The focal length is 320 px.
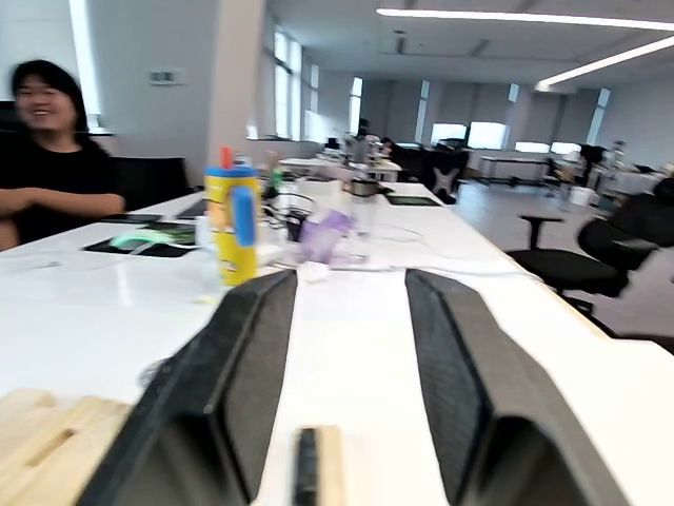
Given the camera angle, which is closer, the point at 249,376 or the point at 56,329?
the point at 249,376

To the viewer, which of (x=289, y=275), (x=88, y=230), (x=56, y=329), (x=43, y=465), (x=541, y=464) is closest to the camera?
(x=541, y=464)

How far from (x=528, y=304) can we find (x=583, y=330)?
0.092 m

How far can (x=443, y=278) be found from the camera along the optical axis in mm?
84

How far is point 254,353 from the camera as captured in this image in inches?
2.56

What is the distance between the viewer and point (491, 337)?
63 millimetres

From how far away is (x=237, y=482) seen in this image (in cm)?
6.2

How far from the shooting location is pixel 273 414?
3.02 inches

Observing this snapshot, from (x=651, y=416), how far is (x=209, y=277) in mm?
656

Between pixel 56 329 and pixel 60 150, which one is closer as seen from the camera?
pixel 56 329

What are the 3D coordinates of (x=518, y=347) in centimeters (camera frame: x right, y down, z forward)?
(3.4, 1.5, 6.2)

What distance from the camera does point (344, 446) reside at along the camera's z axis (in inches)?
11.09

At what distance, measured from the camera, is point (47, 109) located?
3.090 ft

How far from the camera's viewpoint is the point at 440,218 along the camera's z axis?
1.186 metres

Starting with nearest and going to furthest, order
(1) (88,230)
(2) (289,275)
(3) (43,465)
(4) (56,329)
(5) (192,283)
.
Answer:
1. (2) (289,275)
2. (3) (43,465)
3. (4) (56,329)
4. (5) (192,283)
5. (1) (88,230)

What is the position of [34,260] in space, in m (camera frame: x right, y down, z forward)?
(-0.628, -0.014, 0.646)

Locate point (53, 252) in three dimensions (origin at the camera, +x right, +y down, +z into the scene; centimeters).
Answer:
(-63.2, -3.4, 69.6)

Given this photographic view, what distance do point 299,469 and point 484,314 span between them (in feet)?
0.787

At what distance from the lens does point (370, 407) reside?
0.326m

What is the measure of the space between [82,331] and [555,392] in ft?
1.778

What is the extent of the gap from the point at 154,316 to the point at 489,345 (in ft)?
1.692

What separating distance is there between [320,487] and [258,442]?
0.663 ft

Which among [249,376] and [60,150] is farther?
[60,150]
